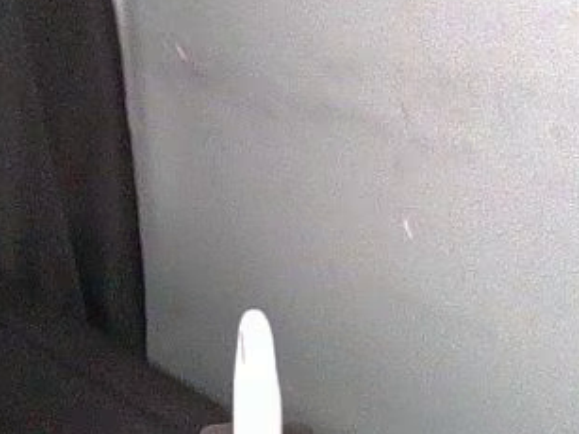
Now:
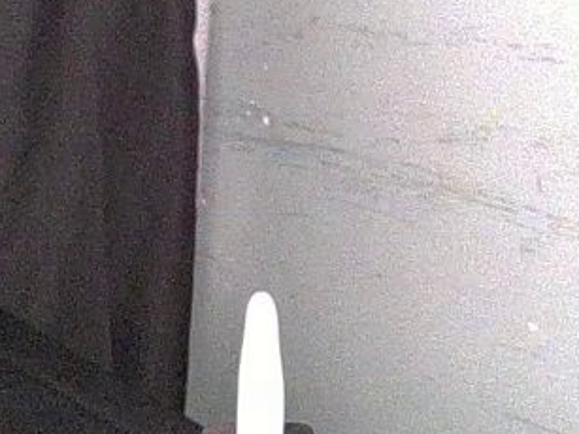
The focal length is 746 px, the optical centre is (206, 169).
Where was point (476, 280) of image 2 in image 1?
[361, 188]
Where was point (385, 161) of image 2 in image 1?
[280, 87]
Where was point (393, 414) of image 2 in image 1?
[308, 298]
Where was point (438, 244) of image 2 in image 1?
[329, 159]
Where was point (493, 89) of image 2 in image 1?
[360, 24]
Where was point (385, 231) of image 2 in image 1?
[287, 148]
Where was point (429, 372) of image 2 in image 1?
[332, 264]
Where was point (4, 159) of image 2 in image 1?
out of view
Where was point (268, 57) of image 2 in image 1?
out of view
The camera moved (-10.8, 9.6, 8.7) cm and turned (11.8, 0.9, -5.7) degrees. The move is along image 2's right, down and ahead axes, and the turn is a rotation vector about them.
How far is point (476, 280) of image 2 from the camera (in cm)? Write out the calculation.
In image 1: (361, 188)
Lens distortion: small
Corrected for the turn = (361, 188) rotated by (-11.8, -0.9, 5.7) degrees = (343, 360)
Parallax in x = 343 − 476 = -133 px
Pixels from centre = 343 − 206 = 137 px
Depth = (focal length × move right − pixels from centre × move ahead) / parallax = (746 × (-10.8) − 137 × 8.7) / (-133) = (-8056.8 − 1191.9) / (-133) = -9248.7 / (-133) = 69.5 cm
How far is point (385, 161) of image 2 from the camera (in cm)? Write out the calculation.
In image 1: (280, 87)
Lens distortion: small
Corrected for the turn = (280, 87) rotated by (-11.8, -0.9, 5.7) degrees = (268, 248)
Parallax in x = 268 − 385 = -117 px
Pixels from centre = 268 − 206 = 62 px
Depth = (focal length × move right − pixels from centre × move ahead) / parallax = (746 × (-10.8) − 62 × 8.7) / (-117) = (-8056.8 − 539.4) / (-117) = -8596.2 / (-117) = 73.5 cm
